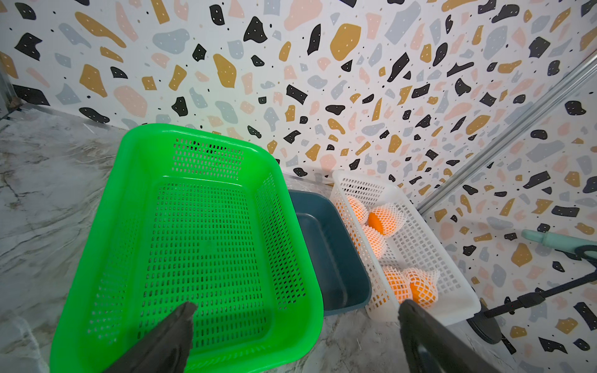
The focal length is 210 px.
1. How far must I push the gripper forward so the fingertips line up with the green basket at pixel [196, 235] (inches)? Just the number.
9.1
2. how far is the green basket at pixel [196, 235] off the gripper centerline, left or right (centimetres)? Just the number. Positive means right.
-17.1
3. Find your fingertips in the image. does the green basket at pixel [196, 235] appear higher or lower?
higher
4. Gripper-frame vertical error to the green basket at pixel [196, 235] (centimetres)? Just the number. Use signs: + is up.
-13.5
